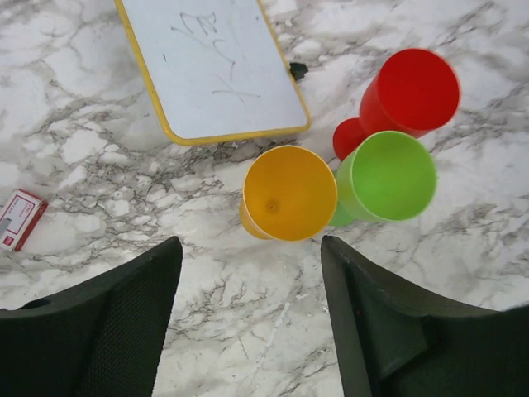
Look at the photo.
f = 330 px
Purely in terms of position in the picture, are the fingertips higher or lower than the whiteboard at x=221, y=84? In the picture, the fingertips appear lower than the whiteboard at x=221, y=84.
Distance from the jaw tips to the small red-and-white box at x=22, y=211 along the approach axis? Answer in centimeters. Ignoring sideways offset, the small red-and-white box at x=22, y=211 is ahead of the fingertips along the approach axis by 16.6 centimeters.
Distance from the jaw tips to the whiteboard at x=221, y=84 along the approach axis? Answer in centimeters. Ignoring sideways offset, the whiteboard at x=221, y=84 is ahead of the fingertips along the approach axis by 24.6 centimeters.
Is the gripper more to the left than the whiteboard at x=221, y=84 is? Nope
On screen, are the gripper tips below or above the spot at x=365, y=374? The gripper tips appear above the spot at x=365, y=374 in the picture.
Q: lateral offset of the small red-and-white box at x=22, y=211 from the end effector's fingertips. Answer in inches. For the fingers to line up with the small red-and-white box at x=22, y=211, the hand should shift 11.5 inches to the left.
